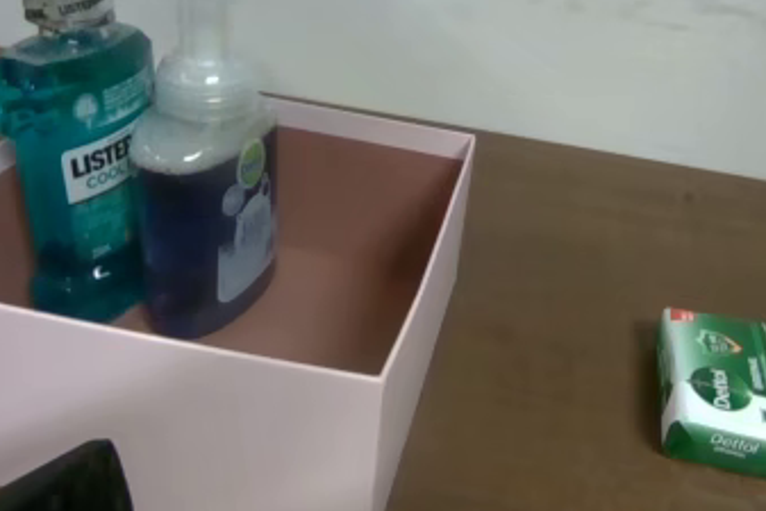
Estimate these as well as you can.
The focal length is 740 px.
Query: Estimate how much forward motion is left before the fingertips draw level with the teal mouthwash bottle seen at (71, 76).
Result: Only counting the approach direction, the teal mouthwash bottle seen at (71, 76) is forward of the fingertip plane by 213 millimeters.
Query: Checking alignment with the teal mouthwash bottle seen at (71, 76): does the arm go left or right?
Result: The teal mouthwash bottle seen at (71, 76) is positioned to the gripper's left.
